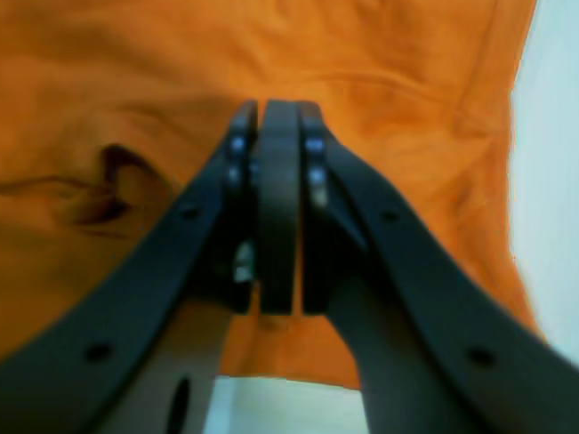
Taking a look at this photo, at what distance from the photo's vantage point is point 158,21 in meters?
0.189

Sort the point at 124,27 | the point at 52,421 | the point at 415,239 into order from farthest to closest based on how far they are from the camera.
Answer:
the point at 124,27 > the point at 415,239 > the point at 52,421

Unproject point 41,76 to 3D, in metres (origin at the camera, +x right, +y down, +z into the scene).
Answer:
(-0.100, -0.056, 0.192)

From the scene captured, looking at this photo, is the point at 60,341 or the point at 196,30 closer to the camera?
the point at 60,341

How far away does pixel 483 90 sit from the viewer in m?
0.193

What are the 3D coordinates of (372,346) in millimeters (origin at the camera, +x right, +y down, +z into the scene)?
(14, 21, 83)

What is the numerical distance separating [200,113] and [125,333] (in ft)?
0.456

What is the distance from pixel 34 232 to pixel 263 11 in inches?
4.91

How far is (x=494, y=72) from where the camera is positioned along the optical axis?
0.633 ft

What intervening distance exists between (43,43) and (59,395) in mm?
180

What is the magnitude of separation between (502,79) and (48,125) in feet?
0.598

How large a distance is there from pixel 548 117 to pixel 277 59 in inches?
5.02

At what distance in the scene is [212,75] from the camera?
18.9 cm

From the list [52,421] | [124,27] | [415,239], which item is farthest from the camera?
[124,27]

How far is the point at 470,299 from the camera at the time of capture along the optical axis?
0.068 metres

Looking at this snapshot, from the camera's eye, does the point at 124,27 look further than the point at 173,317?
Yes

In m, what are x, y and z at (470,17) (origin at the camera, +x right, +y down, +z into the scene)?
(0.072, -0.080, 0.189)

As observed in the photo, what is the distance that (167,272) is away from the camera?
72 millimetres

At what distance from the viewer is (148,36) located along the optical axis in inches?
7.42

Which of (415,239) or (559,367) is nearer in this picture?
(559,367)

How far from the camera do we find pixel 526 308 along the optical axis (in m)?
0.212

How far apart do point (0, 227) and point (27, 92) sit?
5.4 centimetres

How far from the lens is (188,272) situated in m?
0.072
